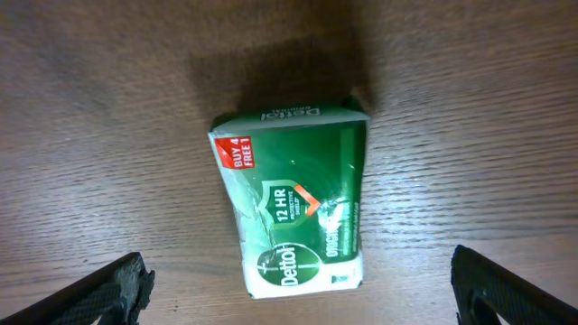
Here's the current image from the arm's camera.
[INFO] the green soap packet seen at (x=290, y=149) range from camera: 9.8 cm
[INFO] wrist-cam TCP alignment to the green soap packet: 0.1 cm to the right, 3.4 cm up
